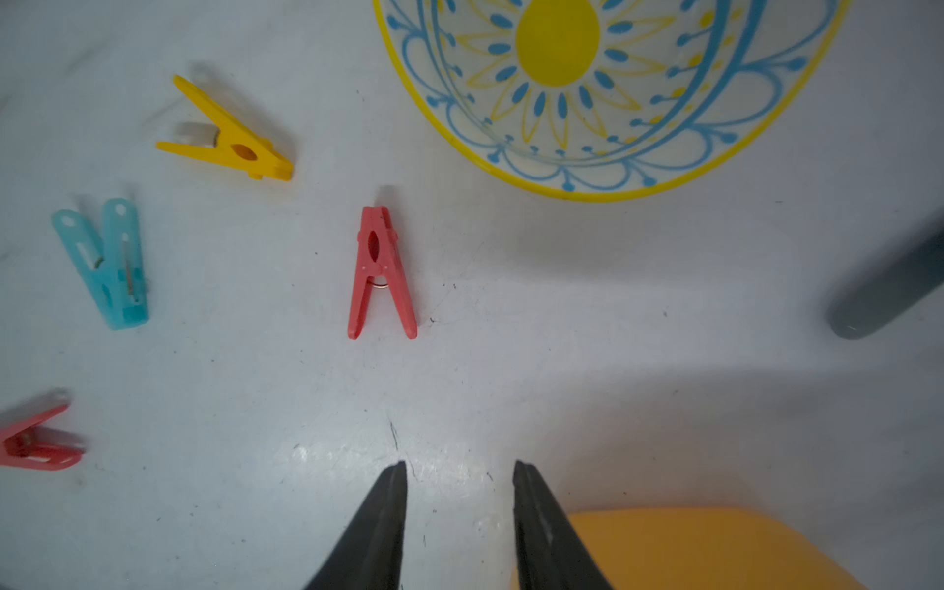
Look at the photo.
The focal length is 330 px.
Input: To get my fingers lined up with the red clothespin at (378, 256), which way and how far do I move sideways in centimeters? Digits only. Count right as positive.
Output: -3.7
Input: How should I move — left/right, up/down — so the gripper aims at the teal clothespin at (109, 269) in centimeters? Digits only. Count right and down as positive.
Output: [-16.5, -2.9]
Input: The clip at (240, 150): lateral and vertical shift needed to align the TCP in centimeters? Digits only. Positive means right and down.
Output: [-9.6, -7.6]
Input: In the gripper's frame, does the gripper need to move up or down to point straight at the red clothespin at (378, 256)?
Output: up
